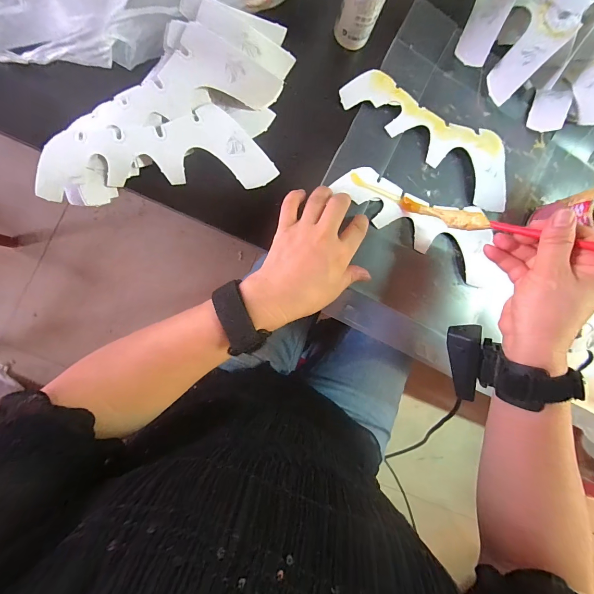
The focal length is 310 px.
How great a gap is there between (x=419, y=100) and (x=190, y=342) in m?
0.35

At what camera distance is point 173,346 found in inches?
9.46

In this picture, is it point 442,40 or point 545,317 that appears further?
point 442,40

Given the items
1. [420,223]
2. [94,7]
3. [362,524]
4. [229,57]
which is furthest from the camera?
[420,223]

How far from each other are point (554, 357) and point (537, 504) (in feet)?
0.38

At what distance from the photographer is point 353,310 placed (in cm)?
32.4

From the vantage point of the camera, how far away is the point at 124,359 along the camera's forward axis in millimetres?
242

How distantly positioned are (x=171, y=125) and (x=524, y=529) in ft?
1.51

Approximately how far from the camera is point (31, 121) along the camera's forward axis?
1.189 feet

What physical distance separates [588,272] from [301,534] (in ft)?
0.89

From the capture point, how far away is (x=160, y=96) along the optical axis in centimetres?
28.7

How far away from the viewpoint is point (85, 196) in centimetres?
29.1

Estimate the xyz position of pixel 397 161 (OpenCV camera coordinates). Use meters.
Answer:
(0.113, -0.151, 0.342)

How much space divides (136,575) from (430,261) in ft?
1.13

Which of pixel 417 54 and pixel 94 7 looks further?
pixel 417 54

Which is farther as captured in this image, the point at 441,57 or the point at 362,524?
the point at 441,57

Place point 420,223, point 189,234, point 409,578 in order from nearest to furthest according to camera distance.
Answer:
1. point 409,578
2. point 420,223
3. point 189,234

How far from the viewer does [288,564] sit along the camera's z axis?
148mm

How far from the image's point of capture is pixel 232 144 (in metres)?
0.30

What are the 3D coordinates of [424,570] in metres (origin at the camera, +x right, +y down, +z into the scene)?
(0.069, 0.147, 0.164)

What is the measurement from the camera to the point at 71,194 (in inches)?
11.62

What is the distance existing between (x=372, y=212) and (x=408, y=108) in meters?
0.12

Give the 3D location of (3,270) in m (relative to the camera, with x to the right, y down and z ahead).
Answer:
(-0.871, -0.080, 0.909)
